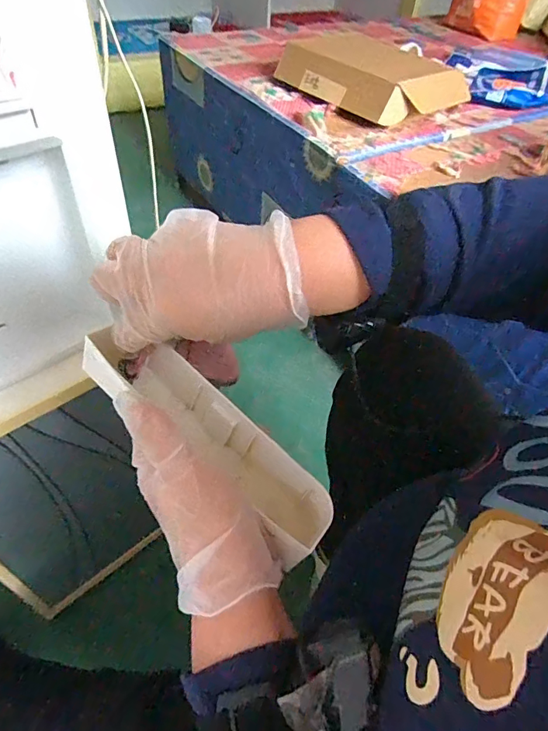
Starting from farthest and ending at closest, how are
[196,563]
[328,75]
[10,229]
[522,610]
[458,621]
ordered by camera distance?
[328,75] > [10,229] > [196,563] > [458,621] > [522,610]

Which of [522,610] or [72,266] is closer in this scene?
[522,610]

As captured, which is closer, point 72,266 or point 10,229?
point 10,229

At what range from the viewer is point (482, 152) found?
0.961m

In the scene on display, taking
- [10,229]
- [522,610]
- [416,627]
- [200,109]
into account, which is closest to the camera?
[522,610]

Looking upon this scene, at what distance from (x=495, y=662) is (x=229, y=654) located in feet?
0.417

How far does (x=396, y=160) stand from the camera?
893 millimetres

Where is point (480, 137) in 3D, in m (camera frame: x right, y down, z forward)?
(0.465, -0.512, 1.003)

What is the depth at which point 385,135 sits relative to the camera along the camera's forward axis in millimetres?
975

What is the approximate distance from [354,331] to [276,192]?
2.874ft

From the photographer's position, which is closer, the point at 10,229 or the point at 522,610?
the point at 522,610

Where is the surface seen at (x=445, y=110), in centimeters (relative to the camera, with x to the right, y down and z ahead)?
(39.8, -59.1, 103.4)

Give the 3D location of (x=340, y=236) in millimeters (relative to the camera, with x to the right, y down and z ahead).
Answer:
(42, -80, 277)

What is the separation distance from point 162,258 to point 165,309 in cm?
3.2

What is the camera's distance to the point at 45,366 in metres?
0.510

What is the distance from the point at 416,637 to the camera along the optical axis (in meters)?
0.213

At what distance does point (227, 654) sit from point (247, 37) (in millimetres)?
1680

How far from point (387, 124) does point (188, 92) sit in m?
0.671

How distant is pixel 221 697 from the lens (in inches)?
8.82

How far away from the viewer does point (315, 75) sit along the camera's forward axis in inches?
41.33

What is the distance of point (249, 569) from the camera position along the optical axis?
9.75 inches

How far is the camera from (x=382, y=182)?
0.846m

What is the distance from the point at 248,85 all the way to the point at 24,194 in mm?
927
